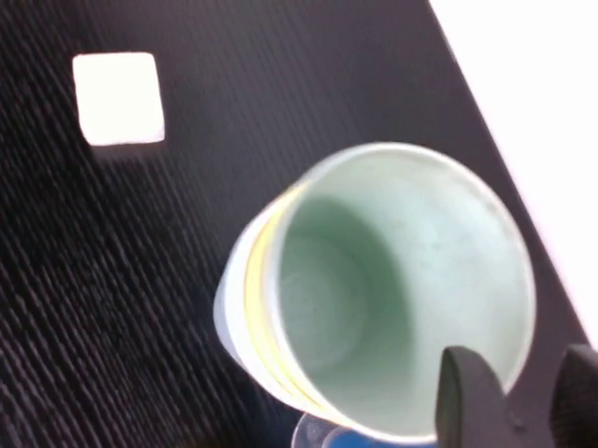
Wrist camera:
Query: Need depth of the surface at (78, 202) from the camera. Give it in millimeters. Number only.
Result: 288
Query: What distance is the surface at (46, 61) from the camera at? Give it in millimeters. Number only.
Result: 300
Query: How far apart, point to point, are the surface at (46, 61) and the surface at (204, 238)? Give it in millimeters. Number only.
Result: 125
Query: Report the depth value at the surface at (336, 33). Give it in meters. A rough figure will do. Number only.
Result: 0.35
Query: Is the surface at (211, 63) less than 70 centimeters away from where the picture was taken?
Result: yes
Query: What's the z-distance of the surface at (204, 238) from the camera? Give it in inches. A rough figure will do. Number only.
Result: 12
